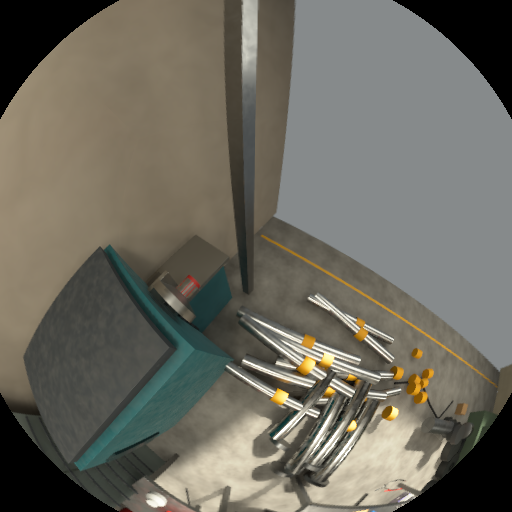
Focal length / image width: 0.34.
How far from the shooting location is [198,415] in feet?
4.250

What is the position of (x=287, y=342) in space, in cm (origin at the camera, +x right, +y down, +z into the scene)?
(33.2, 91.1, 166.9)

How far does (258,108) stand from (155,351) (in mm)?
1978

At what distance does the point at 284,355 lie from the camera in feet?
5.174

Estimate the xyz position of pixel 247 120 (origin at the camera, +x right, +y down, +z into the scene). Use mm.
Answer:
(-39, -627, 639)

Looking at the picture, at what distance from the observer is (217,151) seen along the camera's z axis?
1258mm

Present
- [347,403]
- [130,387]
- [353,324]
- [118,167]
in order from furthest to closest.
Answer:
[353,324] > [347,403] > [118,167] > [130,387]

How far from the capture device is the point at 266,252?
2.598 meters

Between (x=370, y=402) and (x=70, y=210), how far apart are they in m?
2.974

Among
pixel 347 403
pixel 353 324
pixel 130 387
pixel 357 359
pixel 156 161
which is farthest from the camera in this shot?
pixel 353 324

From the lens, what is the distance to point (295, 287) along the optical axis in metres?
2.273

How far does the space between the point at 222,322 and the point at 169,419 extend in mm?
1292

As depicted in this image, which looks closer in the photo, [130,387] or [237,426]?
[130,387]

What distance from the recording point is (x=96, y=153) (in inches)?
20.37

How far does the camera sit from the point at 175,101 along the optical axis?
2.286 feet

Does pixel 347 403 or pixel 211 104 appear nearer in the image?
pixel 211 104

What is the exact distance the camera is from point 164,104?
0.658m

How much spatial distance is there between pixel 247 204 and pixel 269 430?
2.240 meters

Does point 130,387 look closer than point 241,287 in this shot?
Yes

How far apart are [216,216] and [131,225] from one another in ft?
3.003

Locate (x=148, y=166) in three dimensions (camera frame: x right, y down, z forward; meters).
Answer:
(-0.672, -0.560, 0.850)

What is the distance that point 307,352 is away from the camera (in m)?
1.598

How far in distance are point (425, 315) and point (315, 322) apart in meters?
2.220
